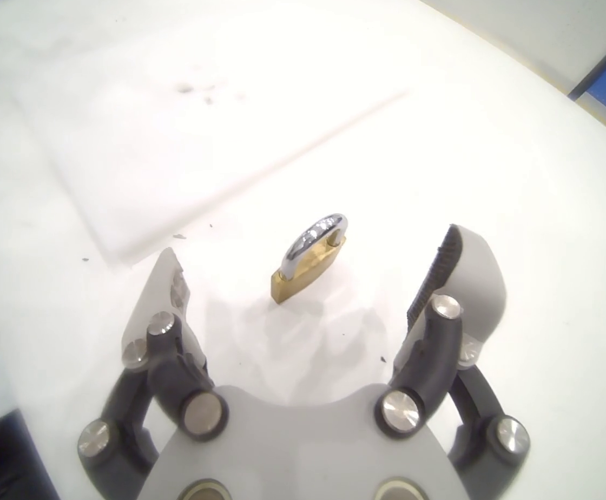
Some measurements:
I want to know how far the point at (x=551, y=398) is from the camera. Report lengths in cm. 14.6 centimeters or so.
I want to know how far the point at (x=195, y=304) is from the camera. Report lengths in cm. 14.8 centimeters or so.
I want to know how far the white tabletop at (x=456, y=125) is from the camera. Report lengths in cm. 24.1 centimeters or so.
I want to know how far the point at (x=338, y=280) is from the camera. Report lengths in cm. 16.3 centimeters or so.
I want to know how far the point at (x=568, y=66) is from the camera. Report lengths in cm. 130.7 centimeters or so.
